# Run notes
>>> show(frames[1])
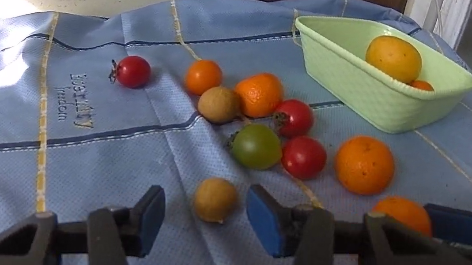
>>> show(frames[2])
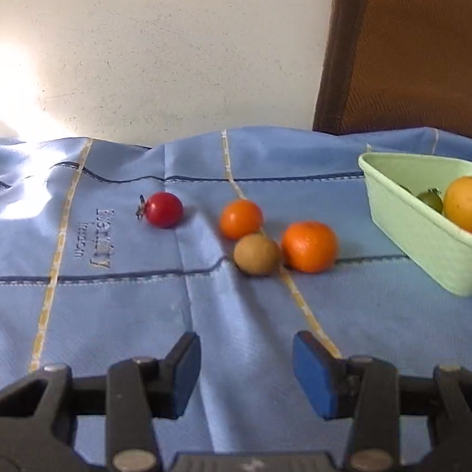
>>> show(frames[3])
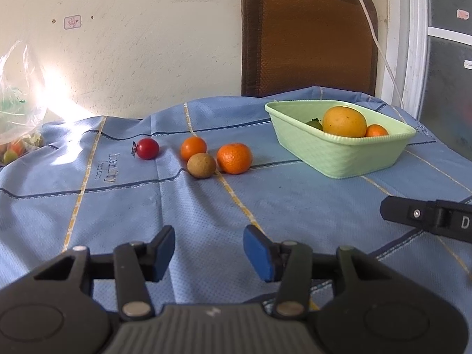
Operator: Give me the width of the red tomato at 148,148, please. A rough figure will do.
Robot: 32 millimeters
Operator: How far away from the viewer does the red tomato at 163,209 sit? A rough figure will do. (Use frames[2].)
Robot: 286 millimeters
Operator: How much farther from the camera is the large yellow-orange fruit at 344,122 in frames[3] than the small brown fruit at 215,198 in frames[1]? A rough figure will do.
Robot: 135 millimeters
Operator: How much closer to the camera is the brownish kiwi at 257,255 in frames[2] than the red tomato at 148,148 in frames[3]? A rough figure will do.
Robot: 66 millimeters
